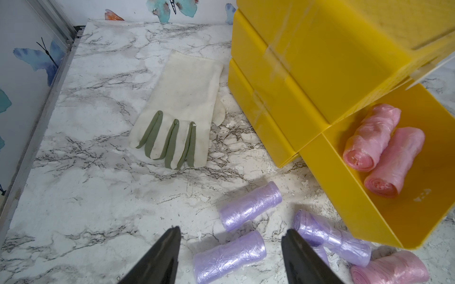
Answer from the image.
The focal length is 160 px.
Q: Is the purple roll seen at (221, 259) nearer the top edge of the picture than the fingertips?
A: No.
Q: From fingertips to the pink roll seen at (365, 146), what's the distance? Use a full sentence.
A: Measured at the fingertips, my distance to the pink roll seen at (365, 146) is 8.6 in.
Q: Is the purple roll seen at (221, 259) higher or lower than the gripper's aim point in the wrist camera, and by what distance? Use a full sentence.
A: On the wrist cam picture, the purple roll seen at (221, 259) is away from where the fingers aim, vertically, by 5.6 in down.
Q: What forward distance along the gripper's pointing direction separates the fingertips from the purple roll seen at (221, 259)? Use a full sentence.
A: Looking down the gripper's axis, the fingertips are behind the purple roll seen at (221, 259) by 2.6 in.
